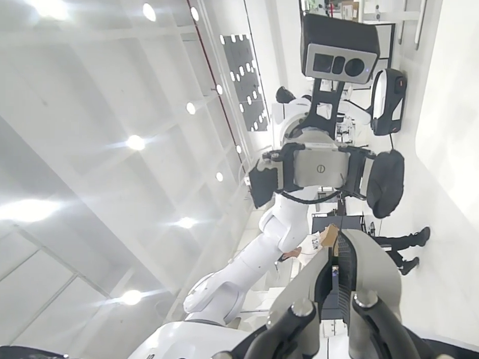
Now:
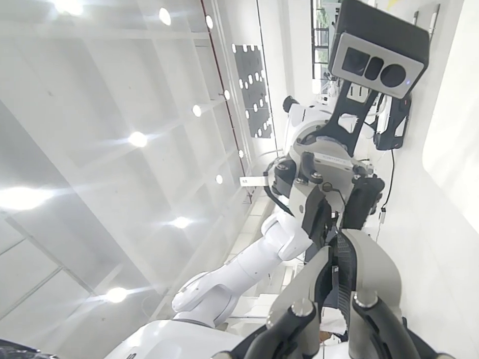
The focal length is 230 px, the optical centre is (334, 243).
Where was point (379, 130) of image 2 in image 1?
[376, 115]
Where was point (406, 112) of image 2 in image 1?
[402, 94]
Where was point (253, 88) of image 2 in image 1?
[245, 80]
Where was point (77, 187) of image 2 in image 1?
[82, 196]
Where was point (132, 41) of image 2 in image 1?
[119, 42]
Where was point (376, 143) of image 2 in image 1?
[374, 129]
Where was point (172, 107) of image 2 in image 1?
[166, 107]
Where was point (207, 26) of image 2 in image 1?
[192, 19]
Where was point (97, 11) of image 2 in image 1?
[82, 15]
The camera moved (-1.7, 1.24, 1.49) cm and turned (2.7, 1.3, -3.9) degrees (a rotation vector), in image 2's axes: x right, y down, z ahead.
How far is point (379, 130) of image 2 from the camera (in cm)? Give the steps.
In image 1: (376, 115)
Lens distortion: small
With the camera's turn undone = (376, 115) rotated by (-2.7, -1.3, 3.9) degrees = (378, 132)
Parallax in y = 132 - 130 = 2 px, too small to triangulate
Depth: about 274.4 cm
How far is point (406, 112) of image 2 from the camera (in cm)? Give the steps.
In image 1: (402, 94)
Lens distortion: small
With the camera's turn undone = (402, 94) rotated by (-2.7, -1.3, 3.9) degrees = (404, 114)
Parallax in x = 404 - 406 = -2 px, too small to triangulate
Depth: about 256.1 cm
